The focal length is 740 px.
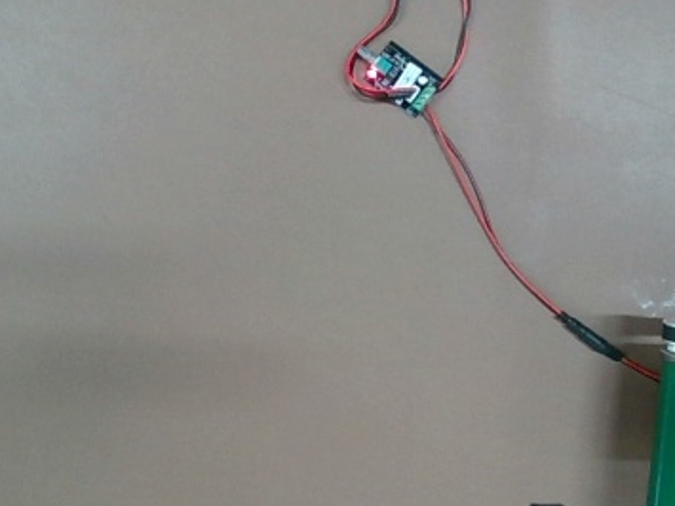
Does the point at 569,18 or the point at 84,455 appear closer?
the point at 569,18

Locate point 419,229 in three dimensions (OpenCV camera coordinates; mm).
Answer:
(63, -18, 565)

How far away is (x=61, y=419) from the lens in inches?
23.20

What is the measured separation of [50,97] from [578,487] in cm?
51.3

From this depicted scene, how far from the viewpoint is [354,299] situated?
57.3 cm

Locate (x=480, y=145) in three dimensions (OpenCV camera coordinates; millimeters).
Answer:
(109, -82, 557)

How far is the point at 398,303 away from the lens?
57.3 cm

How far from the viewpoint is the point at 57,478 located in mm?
595

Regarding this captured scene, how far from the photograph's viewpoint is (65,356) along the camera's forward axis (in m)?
0.583

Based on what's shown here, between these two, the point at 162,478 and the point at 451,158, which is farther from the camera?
the point at 162,478

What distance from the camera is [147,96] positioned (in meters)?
0.557

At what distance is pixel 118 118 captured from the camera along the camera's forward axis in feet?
1.835

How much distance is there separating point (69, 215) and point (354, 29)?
259 mm

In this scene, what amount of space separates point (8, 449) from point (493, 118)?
46.1 centimetres

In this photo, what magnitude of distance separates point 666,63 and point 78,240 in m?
0.468

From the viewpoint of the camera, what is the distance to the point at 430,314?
22.57 inches

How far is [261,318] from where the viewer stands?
576 millimetres

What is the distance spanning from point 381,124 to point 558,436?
0.932 feet

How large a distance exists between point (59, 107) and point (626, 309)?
462mm

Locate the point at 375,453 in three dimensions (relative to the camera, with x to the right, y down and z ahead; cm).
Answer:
(3.1, 16.0, 58.8)
